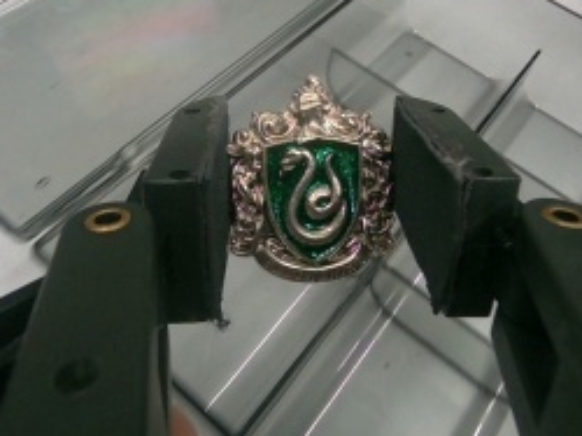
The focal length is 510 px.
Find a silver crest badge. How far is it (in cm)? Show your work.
Position in the image: (310, 155)
Edges: (234, 181), (390, 177)
Size in the image = √((390 − 234)² + (181 − 177)²) = 156 px
Real size ≈ 2.9 cm
Depth = focal length × real size ÷ size in the image = 510 × 2.9 ÷ 156 = 9.5 cm
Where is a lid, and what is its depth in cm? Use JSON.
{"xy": [36, 96], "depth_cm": 19.2}
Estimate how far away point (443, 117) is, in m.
0.091
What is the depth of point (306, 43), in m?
0.224
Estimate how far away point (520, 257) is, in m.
0.070
